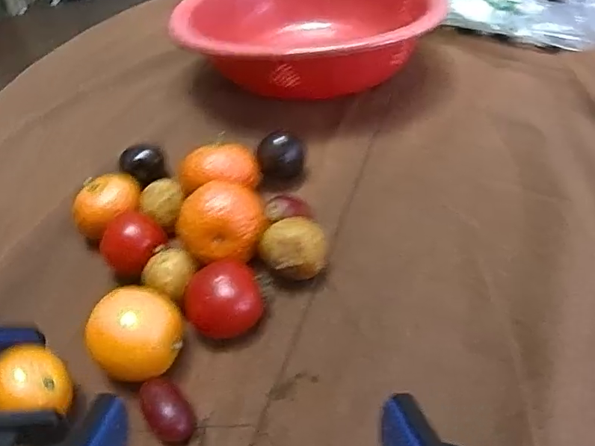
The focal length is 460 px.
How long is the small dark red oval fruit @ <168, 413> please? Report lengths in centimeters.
Best guess, 2.8 cm.
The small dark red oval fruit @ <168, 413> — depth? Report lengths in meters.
The depth is 0.164 m.
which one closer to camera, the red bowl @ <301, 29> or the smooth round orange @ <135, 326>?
The nearer one is the smooth round orange.
